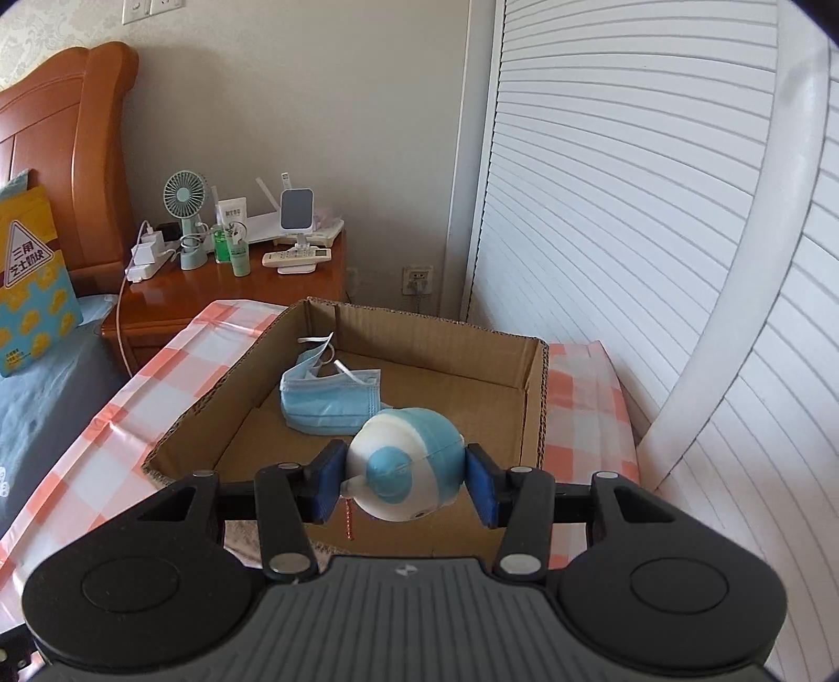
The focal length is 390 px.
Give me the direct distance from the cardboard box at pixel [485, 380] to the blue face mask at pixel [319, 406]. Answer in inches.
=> I'd say 6.9 in.
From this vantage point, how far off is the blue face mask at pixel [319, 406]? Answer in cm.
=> 31.9 cm or so.
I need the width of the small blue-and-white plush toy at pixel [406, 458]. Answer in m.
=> Roughly 0.039 m.
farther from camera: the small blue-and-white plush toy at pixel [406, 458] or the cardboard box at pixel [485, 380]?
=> It would be the cardboard box.
